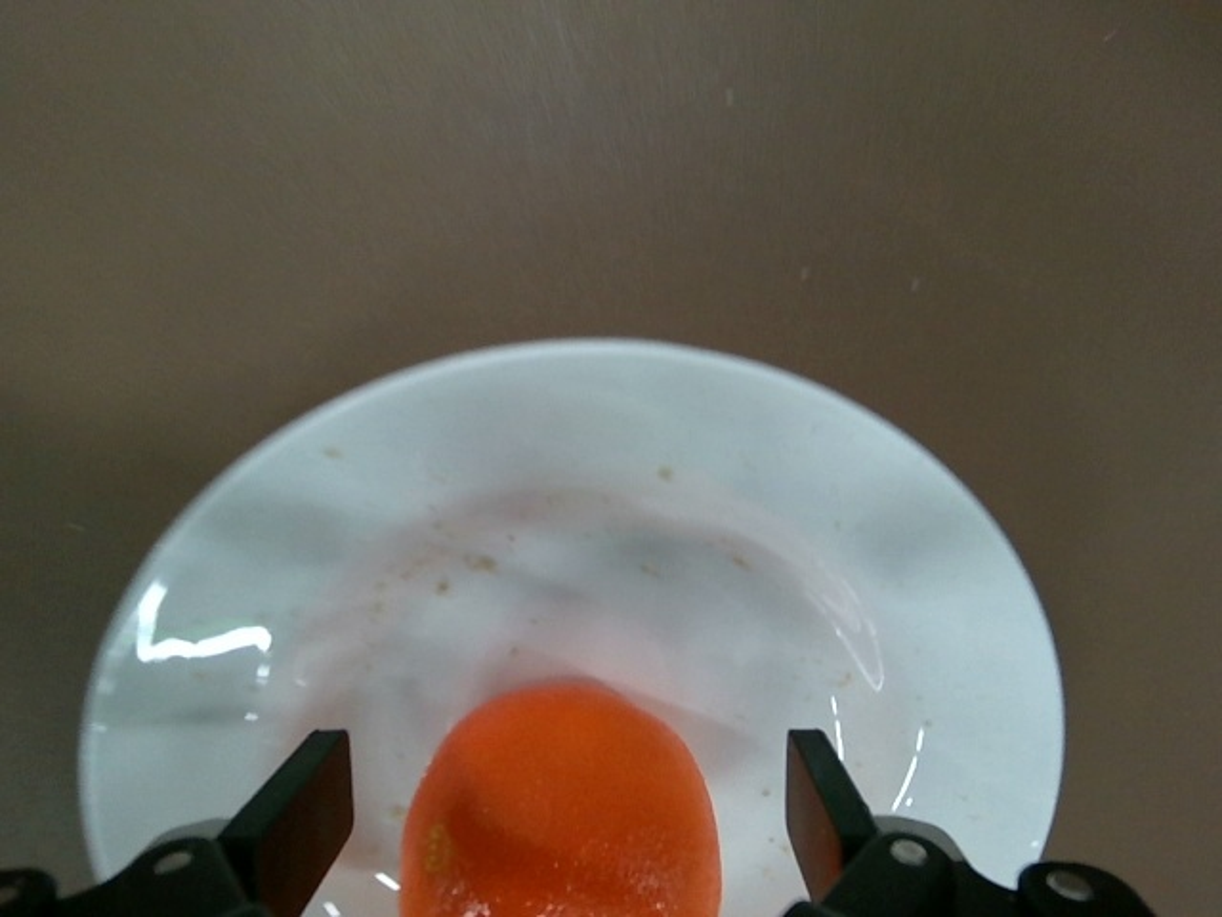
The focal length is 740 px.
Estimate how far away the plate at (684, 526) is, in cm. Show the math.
True size ≈ 21.8 cm
Opposite edges: (111, 628), (1047, 628)
Size in the image = 1047 − 111 = 936 px
Depth = focal length × true size ÷ size in the image = 740 × 21.8 ÷ 936 = 17.2 cm
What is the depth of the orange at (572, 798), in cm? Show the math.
True size ≈ 6.3 cm
Opposite edges: (415, 798), (709, 798)
Size in the image = 709 − 415 = 294 px
Depth = focal length × true size ÷ size in the image = 740 × 6.3 ÷ 294 = 15.9 cm
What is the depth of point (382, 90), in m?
0.15
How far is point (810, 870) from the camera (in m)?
0.13
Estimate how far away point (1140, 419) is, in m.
0.18
